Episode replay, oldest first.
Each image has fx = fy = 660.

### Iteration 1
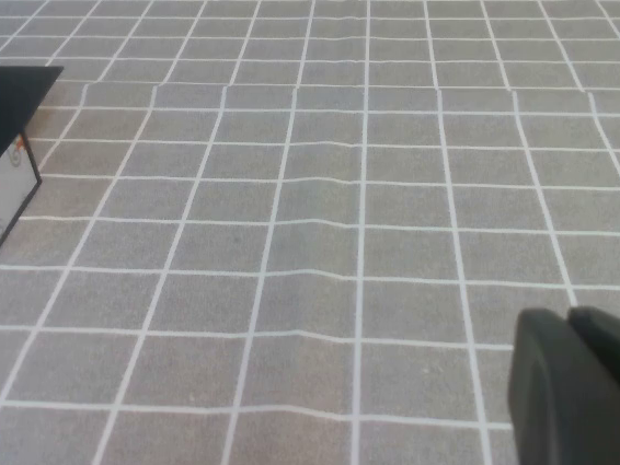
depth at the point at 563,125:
434 mm
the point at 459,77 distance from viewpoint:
487 mm
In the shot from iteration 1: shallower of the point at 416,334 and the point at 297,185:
the point at 416,334

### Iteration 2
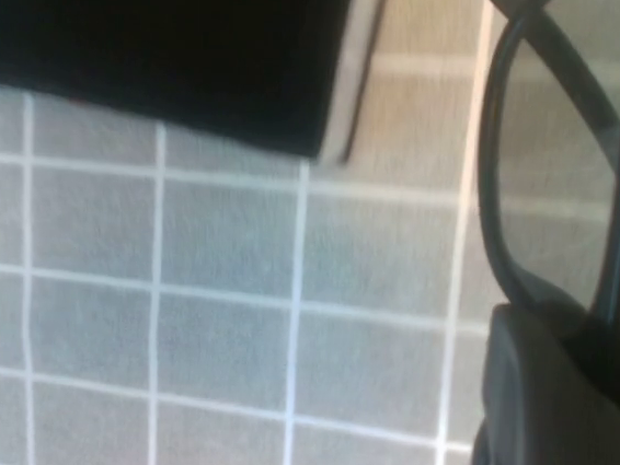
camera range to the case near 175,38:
195 mm

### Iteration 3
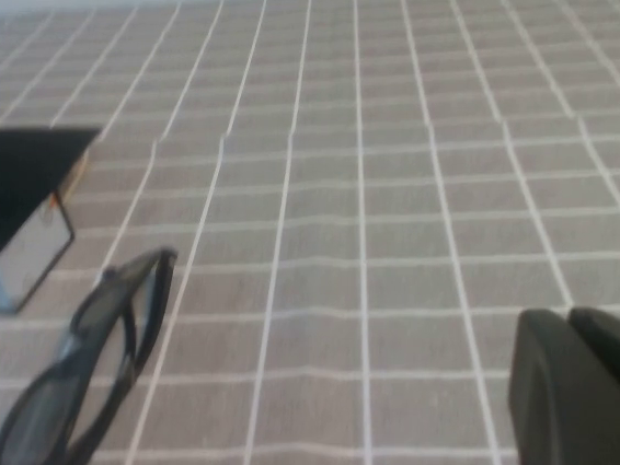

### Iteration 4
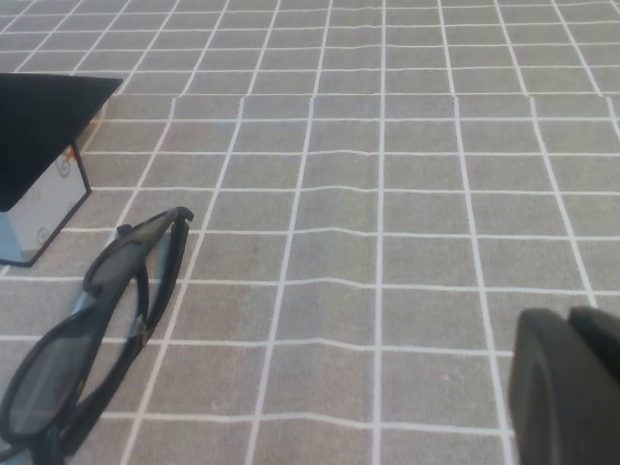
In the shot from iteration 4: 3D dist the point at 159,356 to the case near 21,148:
147 mm
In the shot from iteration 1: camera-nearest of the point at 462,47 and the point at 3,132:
the point at 3,132
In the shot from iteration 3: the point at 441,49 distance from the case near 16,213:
396 mm
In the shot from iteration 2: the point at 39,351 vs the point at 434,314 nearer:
the point at 434,314
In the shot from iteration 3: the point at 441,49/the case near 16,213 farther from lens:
the point at 441,49
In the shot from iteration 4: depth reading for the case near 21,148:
355 mm
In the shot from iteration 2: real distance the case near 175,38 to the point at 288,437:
129 mm
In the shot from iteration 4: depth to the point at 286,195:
384 mm
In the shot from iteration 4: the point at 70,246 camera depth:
353 mm
